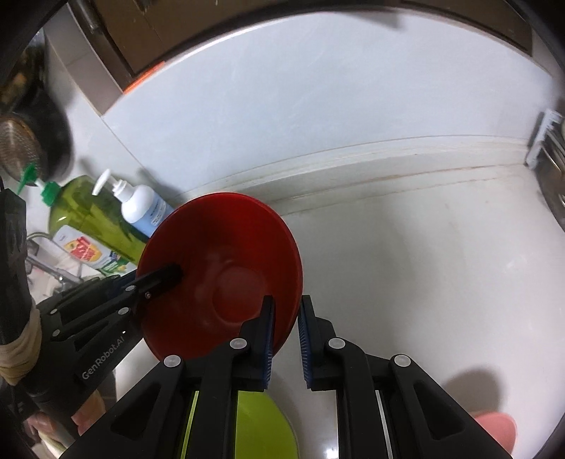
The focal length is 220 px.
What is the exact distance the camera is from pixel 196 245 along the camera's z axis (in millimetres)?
153

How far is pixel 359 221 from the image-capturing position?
0.263 m

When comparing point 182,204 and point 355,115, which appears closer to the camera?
point 355,115

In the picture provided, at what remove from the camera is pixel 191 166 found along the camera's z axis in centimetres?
26.0

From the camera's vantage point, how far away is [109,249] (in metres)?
0.221

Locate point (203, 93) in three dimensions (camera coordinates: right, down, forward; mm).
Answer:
(-86, -155, 175)

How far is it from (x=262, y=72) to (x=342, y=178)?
0.173 metres

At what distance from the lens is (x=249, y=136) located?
0.232 metres

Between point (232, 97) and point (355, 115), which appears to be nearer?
point (232, 97)

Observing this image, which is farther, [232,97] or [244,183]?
[244,183]

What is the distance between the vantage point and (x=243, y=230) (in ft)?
0.477

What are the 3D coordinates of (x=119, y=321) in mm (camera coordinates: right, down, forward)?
(-88, 42, 85)

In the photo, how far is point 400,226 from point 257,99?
0.726ft

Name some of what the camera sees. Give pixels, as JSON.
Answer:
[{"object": "tap", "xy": [53, 268]}, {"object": "pink bowl", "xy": [494, 428]}]

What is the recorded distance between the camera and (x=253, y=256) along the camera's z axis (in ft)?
0.511

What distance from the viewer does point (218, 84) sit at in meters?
0.169

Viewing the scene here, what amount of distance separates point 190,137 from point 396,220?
0.273 metres

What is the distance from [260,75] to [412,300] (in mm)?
281
